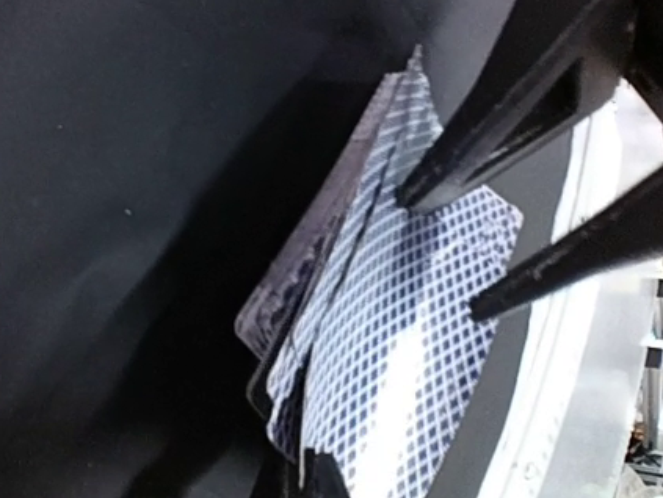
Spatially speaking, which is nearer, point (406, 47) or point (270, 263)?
point (270, 263)

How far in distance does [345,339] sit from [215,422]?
0.032 m

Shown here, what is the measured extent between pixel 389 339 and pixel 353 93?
0.061 meters

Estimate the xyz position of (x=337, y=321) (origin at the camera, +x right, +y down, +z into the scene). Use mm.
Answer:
(1, 15, 108)

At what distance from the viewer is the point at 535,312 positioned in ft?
0.801

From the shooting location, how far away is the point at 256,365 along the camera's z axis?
11.1 centimetres

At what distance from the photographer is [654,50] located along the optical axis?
0.116m

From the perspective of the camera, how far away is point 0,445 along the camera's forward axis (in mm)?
70

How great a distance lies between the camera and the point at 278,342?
9.6 centimetres

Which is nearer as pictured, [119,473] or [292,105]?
[119,473]

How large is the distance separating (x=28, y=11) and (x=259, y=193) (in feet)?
0.190

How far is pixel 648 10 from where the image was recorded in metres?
0.095

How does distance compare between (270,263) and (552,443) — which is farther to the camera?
(552,443)

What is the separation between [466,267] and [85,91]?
0.335 feet

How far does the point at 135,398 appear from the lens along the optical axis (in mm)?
90

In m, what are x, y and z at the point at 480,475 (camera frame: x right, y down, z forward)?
(0.062, 0.094, 0.204)

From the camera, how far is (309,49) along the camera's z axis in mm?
118
